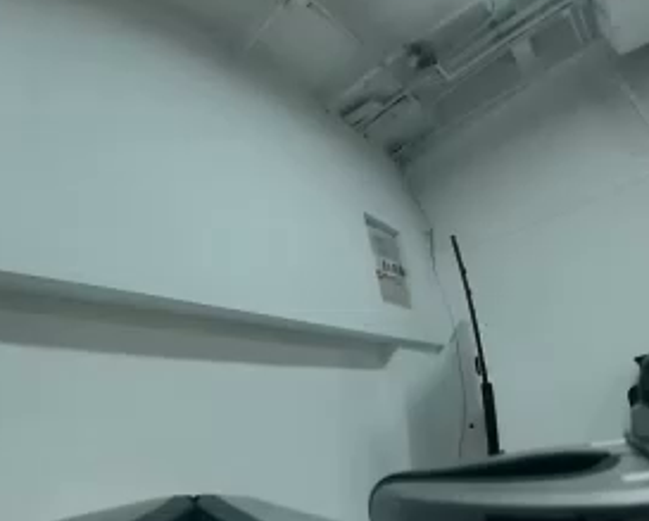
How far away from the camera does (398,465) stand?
1.835m

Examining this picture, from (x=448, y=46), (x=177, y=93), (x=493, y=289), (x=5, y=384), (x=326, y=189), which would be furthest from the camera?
(x=493, y=289)

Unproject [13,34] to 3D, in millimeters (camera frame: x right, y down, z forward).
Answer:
(-969, -854, 836)

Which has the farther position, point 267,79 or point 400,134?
point 400,134

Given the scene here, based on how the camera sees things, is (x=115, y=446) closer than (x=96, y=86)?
Yes

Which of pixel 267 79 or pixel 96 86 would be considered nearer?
pixel 96 86

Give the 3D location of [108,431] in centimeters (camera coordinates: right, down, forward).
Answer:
(-57.6, 48.6, 80.0)

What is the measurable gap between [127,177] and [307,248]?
83.7 centimetres

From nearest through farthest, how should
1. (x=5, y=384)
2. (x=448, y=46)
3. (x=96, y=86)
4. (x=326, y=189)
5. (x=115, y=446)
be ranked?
(x=5, y=384) < (x=115, y=446) < (x=96, y=86) < (x=326, y=189) < (x=448, y=46)

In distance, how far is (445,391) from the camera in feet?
7.941

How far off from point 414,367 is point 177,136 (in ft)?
5.920

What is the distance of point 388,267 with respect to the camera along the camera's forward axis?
2195 millimetres

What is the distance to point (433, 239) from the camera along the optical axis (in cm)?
283.2

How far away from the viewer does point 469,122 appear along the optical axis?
2.776 metres

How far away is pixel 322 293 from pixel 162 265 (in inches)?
29.86

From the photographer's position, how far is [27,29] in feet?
2.914

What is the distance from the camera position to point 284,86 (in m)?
2.094

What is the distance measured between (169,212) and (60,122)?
0.460 meters

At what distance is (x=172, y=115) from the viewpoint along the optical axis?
1.270 meters

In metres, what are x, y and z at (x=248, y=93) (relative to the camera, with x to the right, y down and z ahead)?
(-0.337, -0.853, 1.761)

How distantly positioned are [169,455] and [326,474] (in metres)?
0.784

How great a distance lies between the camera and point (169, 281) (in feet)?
3.231

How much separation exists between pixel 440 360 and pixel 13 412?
8.166 feet
